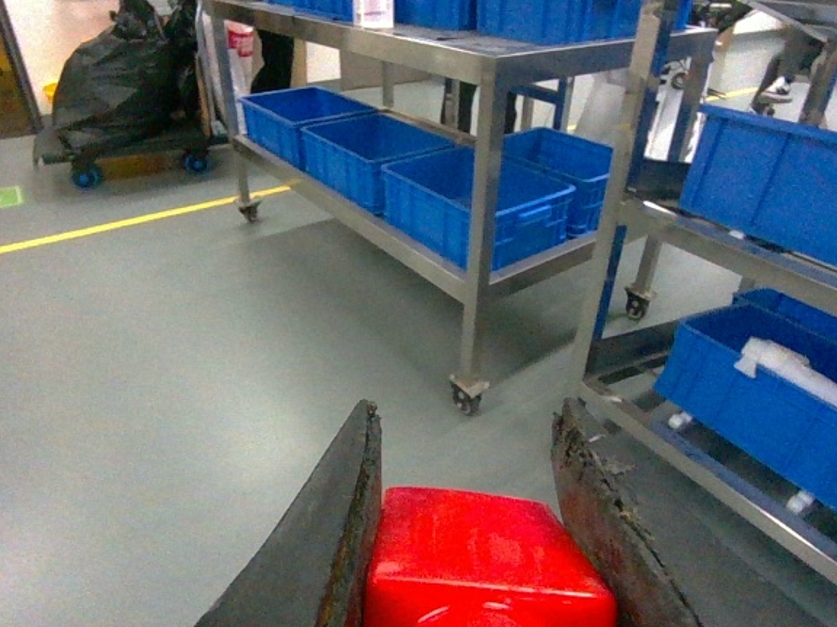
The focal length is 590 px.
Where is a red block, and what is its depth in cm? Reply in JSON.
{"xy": [462, 557], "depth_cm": 7.9}
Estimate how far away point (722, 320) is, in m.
1.29
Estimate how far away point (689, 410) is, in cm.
118.5
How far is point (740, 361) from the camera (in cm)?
107.7
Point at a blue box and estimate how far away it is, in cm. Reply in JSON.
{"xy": [789, 184], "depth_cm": 87.4}
